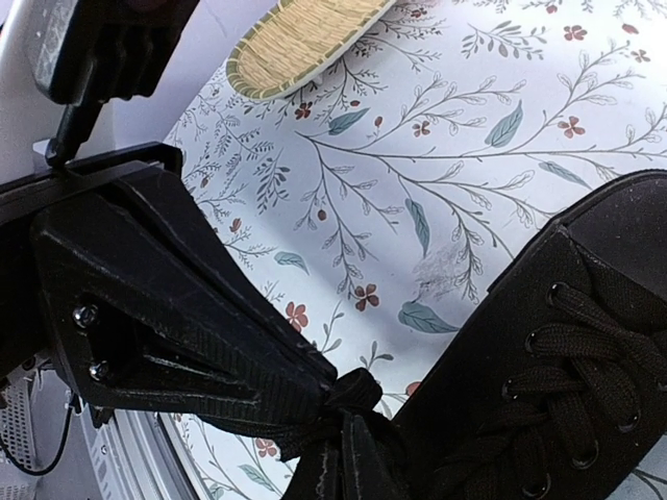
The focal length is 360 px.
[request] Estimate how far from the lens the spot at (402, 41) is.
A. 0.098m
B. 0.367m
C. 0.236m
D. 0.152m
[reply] C
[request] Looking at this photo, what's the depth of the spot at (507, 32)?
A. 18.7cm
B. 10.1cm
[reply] A
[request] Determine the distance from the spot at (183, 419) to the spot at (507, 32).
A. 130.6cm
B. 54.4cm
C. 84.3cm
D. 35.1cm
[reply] D
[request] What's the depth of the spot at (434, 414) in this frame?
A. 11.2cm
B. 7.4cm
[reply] A
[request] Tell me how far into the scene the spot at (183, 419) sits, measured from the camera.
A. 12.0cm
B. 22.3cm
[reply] B
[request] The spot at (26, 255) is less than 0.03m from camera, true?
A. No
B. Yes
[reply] A
